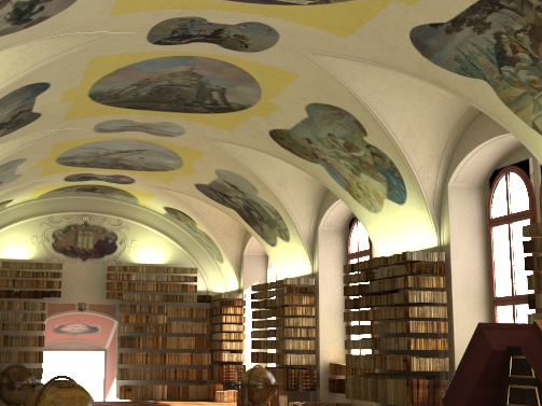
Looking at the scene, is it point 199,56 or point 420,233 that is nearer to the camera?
point 199,56

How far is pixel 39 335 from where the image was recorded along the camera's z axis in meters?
34.8

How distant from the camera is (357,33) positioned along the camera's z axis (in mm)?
16565

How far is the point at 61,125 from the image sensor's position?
23.4 meters

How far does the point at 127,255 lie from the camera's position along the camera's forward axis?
36.2m

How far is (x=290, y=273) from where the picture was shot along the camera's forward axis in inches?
1178

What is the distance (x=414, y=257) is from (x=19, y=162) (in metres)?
12.1

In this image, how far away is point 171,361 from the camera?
35282 mm

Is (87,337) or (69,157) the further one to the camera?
(87,337)

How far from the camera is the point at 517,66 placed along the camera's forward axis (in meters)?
15.2

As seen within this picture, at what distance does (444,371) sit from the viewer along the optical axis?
1991 centimetres

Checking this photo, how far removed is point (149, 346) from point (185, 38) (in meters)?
19.6

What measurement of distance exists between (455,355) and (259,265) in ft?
52.7

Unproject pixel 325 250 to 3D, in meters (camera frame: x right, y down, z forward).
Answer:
(1.58, 1.36, 27.95)

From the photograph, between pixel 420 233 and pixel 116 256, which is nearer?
pixel 420 233

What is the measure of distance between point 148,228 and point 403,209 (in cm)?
1677

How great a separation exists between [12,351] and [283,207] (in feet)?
40.4

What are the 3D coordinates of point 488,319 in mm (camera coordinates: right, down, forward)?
(4512, 2402, 20385)

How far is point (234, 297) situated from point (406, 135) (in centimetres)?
1629

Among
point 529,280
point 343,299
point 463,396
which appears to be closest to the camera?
point 463,396

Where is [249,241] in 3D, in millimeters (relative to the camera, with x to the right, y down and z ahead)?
(-795, 1396, 34869)

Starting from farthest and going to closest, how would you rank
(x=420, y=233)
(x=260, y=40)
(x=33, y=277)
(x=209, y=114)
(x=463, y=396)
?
1. (x=33, y=277)
2. (x=209, y=114)
3. (x=420, y=233)
4. (x=260, y=40)
5. (x=463, y=396)

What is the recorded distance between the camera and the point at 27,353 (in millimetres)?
33762
